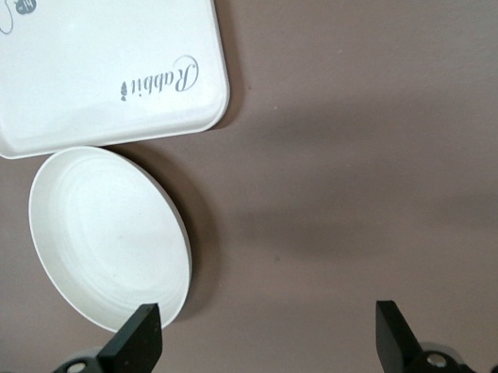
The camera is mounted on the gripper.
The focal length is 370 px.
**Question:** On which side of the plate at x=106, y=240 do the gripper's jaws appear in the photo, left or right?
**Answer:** Right.

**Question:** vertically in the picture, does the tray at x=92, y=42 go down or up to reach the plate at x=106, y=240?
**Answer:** Down.

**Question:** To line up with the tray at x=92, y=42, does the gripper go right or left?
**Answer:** Left.

